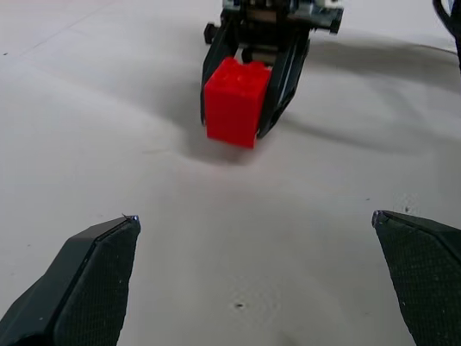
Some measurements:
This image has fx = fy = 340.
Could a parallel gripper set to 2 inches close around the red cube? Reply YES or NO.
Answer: YES
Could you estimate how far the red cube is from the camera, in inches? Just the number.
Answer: 7.2
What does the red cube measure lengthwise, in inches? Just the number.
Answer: 1.8
